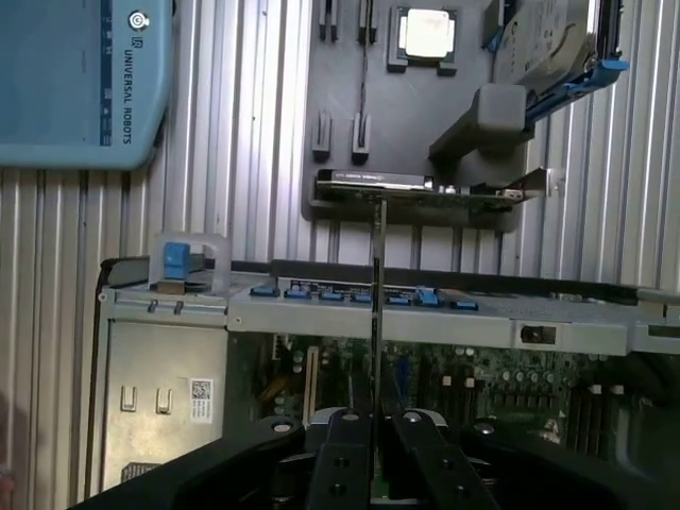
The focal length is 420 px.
Is it more than 90 cm from the camera to the holder tray at (392, 118)?
A: No B: Yes
A: No
Tell me the distance between the camera and the table at (594, 213).
A: 40.1 cm B: 15.6 cm C: 25.0 cm
A: 40.1 cm
Compare the depth of the power supply at (160, 394) and the processor chip at (426, 32); which is closer to the camera?
A: the processor chip B: the power supply
B: the power supply
From where the camera sits, does the expansion card at (424, 190) lie nearer than the spot at (566, 281)?
A: Yes B: No
A: Yes
Is it the case that the motherboard at (477, 384) is closer to the camera than the hard drive at (541, 44)?
A: Yes B: No
B: No
How far does the spot at (225, 62) lie from the point of view of this shot?
A: 39.2 cm B: 23.4 cm
A: 39.2 cm
Compute the depth of the spot at (345, 160) in camera coordinates.
A: 38.7 cm B: 60.3 cm
A: 38.7 cm
depth from camera for the spot at (227, 340)
A: 23.3 cm B: 4.9 cm C: 2.2 cm D: 10.7 cm
A: 23.3 cm
